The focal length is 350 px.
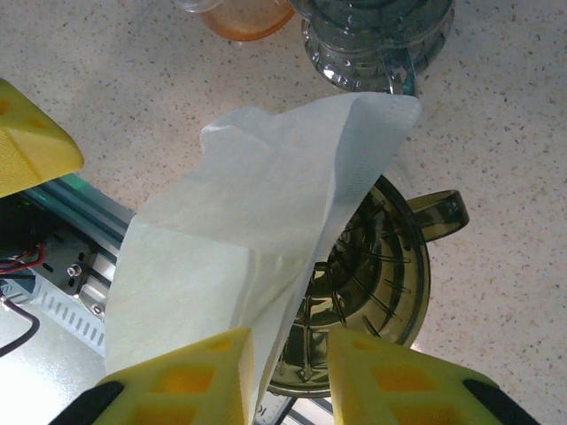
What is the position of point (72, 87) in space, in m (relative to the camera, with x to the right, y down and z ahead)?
(-0.222, -0.134, 0.358)

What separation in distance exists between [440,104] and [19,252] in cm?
42.9

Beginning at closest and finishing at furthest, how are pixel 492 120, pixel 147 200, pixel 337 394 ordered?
pixel 337 394 < pixel 492 120 < pixel 147 200

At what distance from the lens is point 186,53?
31.9cm

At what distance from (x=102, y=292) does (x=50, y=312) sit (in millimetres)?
88

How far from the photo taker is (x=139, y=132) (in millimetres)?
344

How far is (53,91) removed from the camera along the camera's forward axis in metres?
0.365

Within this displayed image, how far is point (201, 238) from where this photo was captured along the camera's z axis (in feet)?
0.428

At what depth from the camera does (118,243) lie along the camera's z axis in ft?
1.211

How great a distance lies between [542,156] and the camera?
25.6cm

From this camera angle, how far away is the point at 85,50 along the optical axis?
0.348m

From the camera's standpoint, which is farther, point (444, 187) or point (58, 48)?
point (58, 48)

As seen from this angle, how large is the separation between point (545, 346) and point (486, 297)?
0.058 m

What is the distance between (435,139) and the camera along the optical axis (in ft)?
0.899

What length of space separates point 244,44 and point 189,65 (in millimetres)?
56

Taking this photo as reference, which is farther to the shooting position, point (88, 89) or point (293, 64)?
point (88, 89)

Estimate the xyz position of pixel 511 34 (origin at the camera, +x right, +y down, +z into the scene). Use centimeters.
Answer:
(16.6, -13.3, 25.1)

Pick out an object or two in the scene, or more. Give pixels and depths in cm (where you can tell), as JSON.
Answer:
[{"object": "coffee filter", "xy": [257, 221]}, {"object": "dripper", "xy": [381, 283], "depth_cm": 15.0}]
